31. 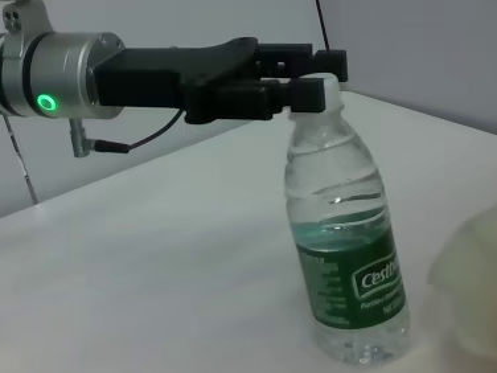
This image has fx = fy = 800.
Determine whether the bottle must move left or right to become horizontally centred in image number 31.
left
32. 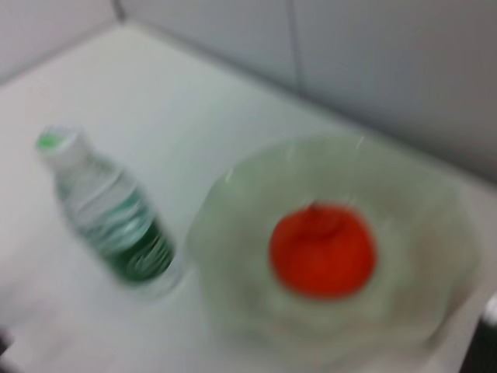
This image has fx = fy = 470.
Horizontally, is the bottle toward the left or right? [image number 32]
left
